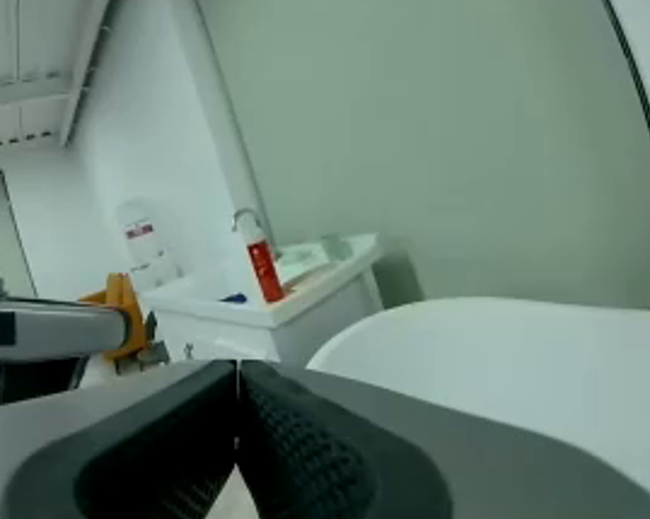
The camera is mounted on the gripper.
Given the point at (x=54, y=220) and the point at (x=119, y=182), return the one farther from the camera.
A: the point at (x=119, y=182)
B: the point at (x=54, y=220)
B
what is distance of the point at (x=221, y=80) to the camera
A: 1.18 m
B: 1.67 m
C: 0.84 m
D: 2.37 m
B
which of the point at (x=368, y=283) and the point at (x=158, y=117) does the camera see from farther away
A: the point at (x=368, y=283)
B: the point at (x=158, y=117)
B
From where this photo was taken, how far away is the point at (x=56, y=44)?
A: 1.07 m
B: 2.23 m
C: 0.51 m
B
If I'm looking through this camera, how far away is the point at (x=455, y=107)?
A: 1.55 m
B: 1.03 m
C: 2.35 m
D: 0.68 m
B
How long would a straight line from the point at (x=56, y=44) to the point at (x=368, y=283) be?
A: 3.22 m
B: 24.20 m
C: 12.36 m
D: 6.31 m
A
